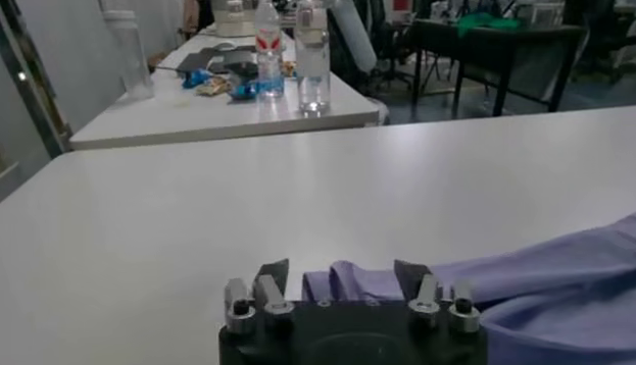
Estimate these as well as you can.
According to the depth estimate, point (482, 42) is 7.5 ft from the camera.
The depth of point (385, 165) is 1.6 ft.
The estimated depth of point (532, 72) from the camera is 8.1 ft.
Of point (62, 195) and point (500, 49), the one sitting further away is point (500, 49).
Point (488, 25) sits 7.7 ft from the camera.
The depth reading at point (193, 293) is 0.9 ft.
